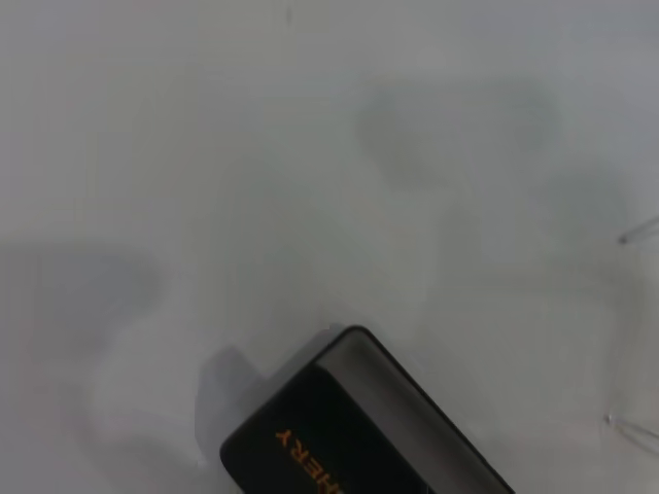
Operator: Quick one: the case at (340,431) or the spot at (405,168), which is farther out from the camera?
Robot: The spot at (405,168).
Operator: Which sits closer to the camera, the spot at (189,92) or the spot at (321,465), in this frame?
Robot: The spot at (321,465) is nearer the lens.
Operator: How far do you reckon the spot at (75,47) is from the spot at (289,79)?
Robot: roughly 0.104 meters
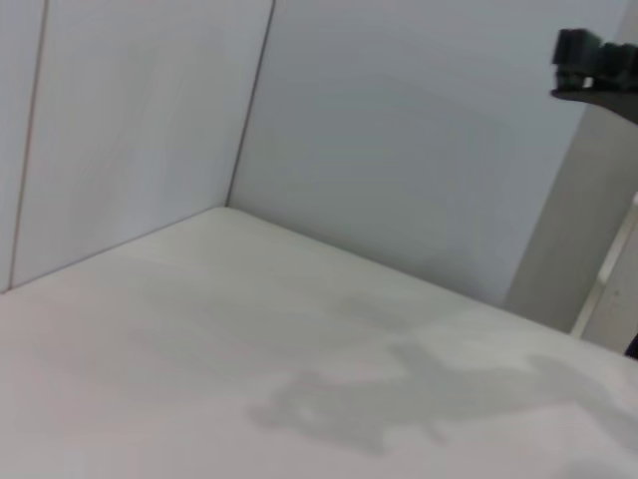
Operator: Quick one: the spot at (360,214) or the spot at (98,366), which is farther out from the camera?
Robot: The spot at (360,214).
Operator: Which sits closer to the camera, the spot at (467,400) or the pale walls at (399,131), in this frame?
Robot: The spot at (467,400) is nearer the lens.
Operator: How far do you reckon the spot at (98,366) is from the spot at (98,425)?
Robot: roughly 0.059 meters
